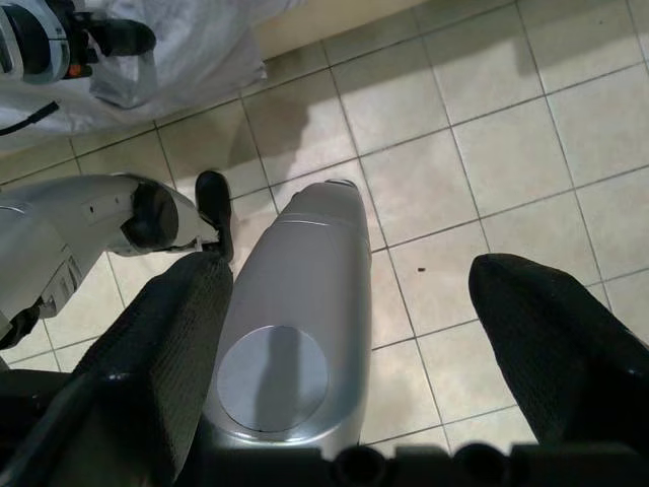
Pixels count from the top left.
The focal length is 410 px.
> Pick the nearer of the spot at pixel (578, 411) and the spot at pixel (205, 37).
spot at pixel (578, 411)
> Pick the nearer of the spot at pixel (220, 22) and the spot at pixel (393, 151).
spot at pixel (220, 22)
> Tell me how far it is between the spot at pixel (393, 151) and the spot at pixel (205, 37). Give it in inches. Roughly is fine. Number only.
16
